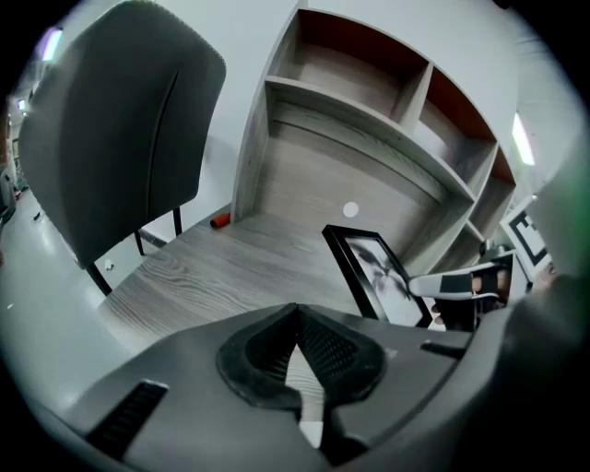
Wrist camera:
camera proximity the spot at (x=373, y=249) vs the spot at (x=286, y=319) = The spot at (x=286, y=319)
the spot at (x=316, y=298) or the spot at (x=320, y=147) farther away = The spot at (x=320, y=147)
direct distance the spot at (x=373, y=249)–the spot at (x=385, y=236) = 36 cm
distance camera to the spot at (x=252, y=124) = 23 cm
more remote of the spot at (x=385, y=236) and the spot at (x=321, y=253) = The spot at (x=385, y=236)
